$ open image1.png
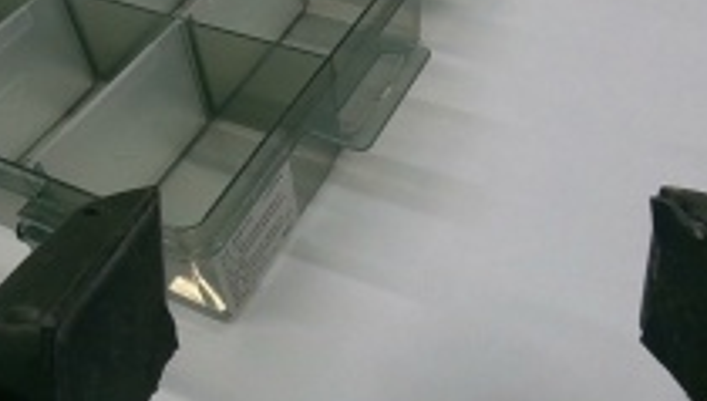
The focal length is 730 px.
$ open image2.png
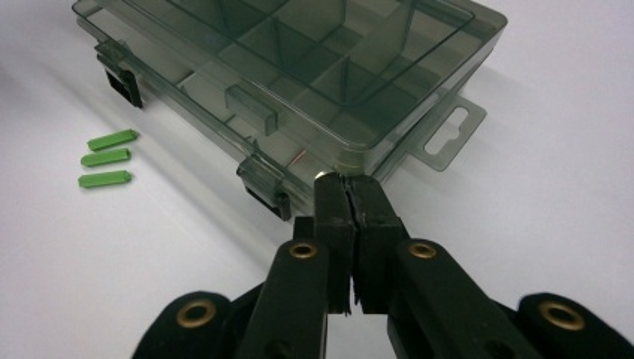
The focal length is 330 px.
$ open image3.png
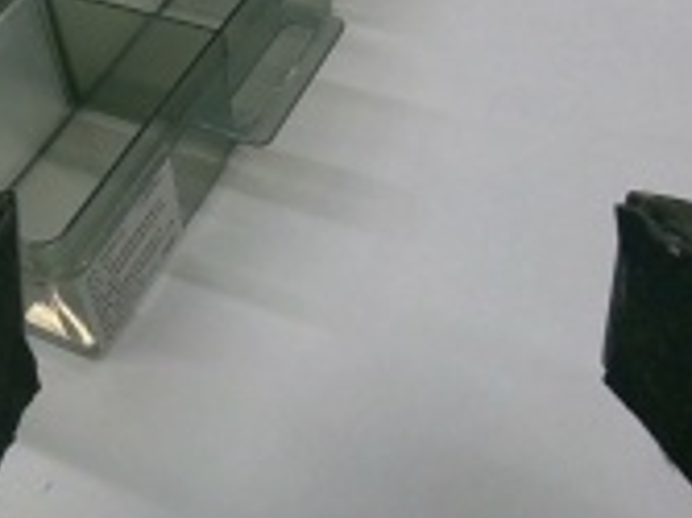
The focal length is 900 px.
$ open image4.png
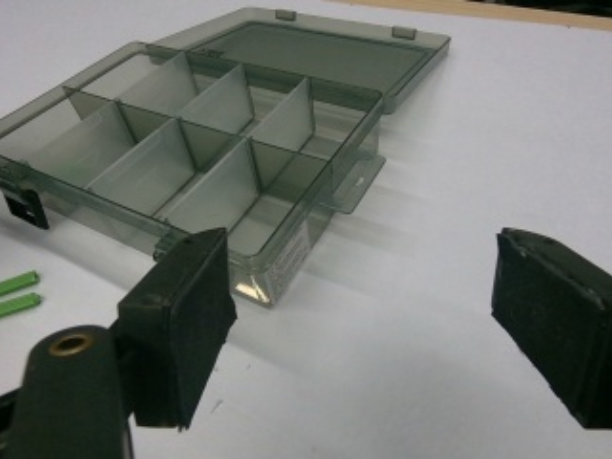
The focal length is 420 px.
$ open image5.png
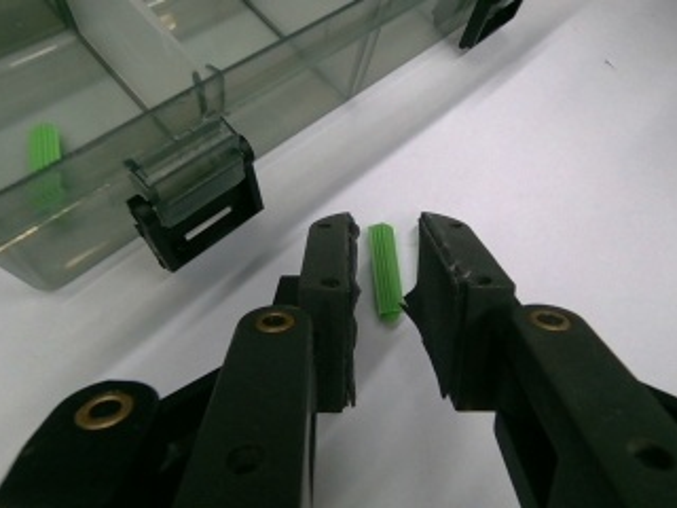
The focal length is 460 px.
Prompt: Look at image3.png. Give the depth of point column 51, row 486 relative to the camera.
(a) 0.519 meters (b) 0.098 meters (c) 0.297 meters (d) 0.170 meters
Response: d

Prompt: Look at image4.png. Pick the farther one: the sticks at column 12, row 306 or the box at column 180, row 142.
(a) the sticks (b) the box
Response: b

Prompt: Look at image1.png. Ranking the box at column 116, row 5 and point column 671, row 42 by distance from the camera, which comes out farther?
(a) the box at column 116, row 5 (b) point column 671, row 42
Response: b

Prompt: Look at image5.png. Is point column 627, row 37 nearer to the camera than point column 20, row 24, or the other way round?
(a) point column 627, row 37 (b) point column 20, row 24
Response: b

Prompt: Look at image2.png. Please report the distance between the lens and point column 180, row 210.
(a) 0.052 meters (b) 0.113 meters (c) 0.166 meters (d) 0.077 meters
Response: c

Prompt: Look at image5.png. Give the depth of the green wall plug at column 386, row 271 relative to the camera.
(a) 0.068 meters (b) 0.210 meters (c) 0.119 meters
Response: c

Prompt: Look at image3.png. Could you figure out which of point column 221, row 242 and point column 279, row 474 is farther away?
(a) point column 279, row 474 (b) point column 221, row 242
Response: b

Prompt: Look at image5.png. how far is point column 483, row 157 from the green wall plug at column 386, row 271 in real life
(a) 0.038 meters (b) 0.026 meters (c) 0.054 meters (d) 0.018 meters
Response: c

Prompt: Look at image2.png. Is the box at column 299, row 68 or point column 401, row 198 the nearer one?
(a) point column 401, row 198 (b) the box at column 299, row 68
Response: a

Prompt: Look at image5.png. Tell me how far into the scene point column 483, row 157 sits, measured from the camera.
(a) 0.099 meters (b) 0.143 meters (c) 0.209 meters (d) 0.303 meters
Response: b

